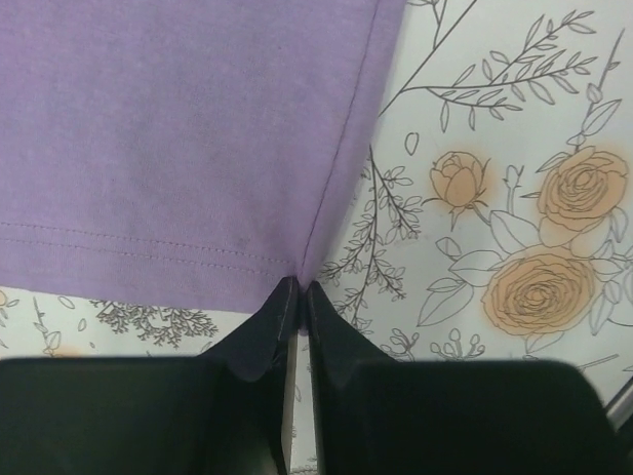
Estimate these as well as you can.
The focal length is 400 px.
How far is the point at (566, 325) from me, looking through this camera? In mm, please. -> 156mm
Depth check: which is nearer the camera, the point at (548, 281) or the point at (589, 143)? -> The point at (589, 143)
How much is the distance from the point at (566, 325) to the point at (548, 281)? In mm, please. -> 23mm
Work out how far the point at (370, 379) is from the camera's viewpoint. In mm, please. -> 40mm
